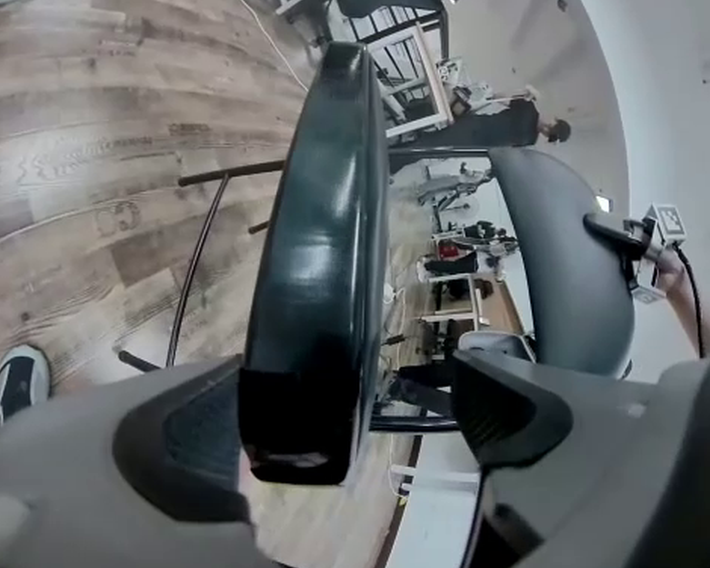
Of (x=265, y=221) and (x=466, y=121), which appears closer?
(x=265, y=221)

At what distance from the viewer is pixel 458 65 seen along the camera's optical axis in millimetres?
1116

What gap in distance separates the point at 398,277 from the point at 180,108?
81.97 inches

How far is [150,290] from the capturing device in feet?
1.448

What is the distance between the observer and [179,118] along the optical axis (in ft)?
1.485

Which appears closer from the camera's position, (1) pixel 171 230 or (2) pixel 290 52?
(1) pixel 171 230

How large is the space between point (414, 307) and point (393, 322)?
869mm

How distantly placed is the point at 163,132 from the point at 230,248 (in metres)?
0.398

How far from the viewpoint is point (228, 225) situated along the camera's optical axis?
0.648 meters

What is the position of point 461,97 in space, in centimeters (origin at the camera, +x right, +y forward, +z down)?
(82.5, 126.6, -138.0)

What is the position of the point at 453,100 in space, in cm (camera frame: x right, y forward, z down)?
(77.0, 129.6, -136.6)

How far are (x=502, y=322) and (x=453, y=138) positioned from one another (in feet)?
10.113

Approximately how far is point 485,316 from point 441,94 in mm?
3509

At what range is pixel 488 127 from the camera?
1300 millimetres

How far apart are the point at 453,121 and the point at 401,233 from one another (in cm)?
137.1

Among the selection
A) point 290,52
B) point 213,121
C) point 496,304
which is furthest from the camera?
point 496,304

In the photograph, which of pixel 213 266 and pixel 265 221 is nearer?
pixel 213 266

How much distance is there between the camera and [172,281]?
494mm

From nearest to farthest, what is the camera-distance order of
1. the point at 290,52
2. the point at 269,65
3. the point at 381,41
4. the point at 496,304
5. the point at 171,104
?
the point at 171,104, the point at 269,65, the point at 290,52, the point at 381,41, the point at 496,304

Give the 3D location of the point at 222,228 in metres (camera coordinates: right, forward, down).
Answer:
(-0.410, 0.628, -0.160)

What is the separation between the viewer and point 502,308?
3598mm

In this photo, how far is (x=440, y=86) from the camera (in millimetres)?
1174

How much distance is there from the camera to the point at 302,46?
0.971 metres
